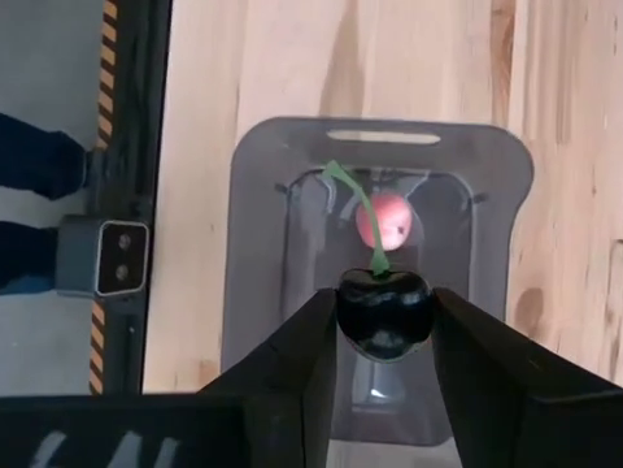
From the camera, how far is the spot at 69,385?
120.2 cm
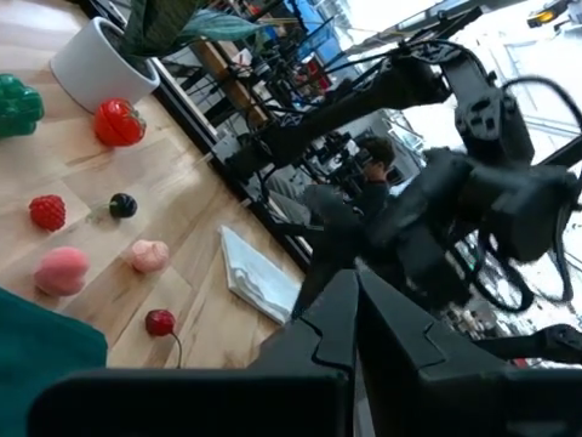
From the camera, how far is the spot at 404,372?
6.3 cm
